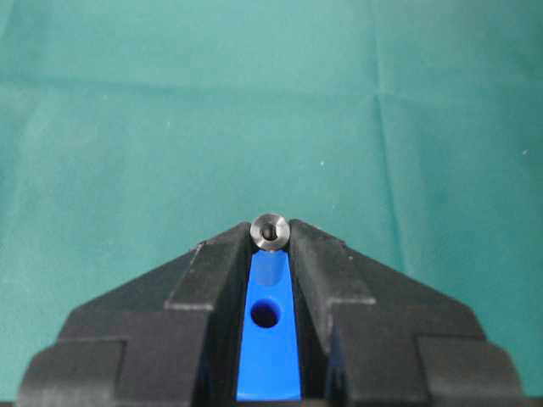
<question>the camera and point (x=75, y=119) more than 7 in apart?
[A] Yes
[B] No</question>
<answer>A</answer>
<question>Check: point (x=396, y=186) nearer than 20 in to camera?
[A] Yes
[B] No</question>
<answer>A</answer>
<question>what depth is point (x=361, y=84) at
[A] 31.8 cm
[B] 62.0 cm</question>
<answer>A</answer>
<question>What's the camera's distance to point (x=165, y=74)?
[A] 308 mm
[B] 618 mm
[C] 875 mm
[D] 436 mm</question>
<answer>A</answer>
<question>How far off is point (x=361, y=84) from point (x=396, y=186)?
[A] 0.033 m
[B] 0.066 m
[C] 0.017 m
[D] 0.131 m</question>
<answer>B</answer>
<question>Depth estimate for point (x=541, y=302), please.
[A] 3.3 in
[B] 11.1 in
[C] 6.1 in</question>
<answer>B</answer>
